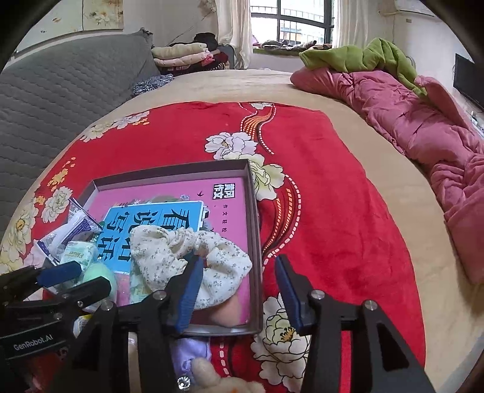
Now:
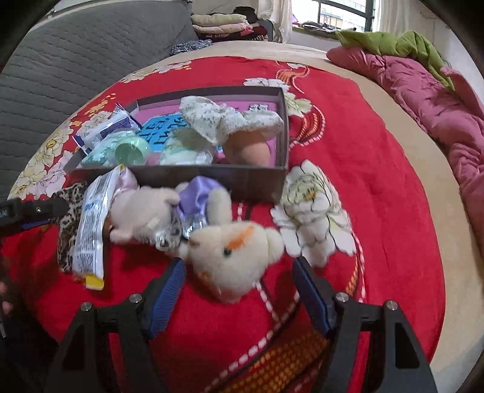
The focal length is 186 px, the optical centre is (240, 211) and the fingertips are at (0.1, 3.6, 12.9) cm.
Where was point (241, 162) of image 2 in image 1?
[212, 323]
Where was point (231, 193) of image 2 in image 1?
[210, 339]
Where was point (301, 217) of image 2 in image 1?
[280, 356]
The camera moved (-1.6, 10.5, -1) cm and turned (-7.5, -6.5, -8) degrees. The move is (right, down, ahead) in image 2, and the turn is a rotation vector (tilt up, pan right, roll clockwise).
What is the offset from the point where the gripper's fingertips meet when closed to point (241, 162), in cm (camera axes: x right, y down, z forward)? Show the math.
Same point in image 1: (212, 323)
Lens distortion: too large to triangulate
Depth ≈ 15.1 cm
Right of the camera = (x - centre x) * depth / focal length = (241 - 240) * 15.1 / 186 = 0.1 cm
Down from the camera = (y - centre y) * depth / focal length = (162 - 211) * 15.1 / 186 = -4.0 cm
Offset = (right, down, depth) - fingertips = (0.1, -4.0, 15.1) - (0.1, 3.6, 12.9) = (0.0, -7.6, 2.2) cm
Between the fingers? no
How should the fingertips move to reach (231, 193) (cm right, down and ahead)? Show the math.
Same point in image 1: (210, 339)
Lens distortion: too large to triangulate
Depth ≈ 15.8 cm
Right of the camera = (x - centre x) * depth / focal length = (231 - 240) * 15.8 / 186 = -0.8 cm
Down from the camera = (y - centre y) * depth / focal length = (193 - 211) * 15.8 / 186 = -1.5 cm
Offset = (right, down, depth) - fingertips = (-0.8, -1.5, 15.8) - (0.1, 3.6, 12.9) = (-0.9, -5.1, 2.9) cm
Between the fingers? no
